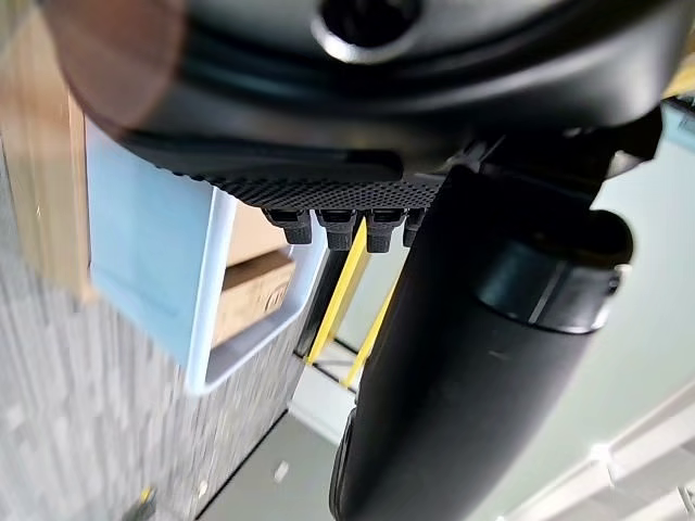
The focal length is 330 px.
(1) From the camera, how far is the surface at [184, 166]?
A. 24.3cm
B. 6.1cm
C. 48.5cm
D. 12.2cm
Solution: B.
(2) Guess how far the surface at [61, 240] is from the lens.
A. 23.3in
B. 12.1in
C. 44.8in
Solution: A.
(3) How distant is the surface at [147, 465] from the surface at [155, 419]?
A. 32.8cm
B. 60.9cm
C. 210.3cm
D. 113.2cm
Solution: A.
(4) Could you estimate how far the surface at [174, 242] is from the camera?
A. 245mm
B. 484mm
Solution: B.
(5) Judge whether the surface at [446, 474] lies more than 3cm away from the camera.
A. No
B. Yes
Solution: B.
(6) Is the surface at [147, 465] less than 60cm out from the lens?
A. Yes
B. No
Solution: B.
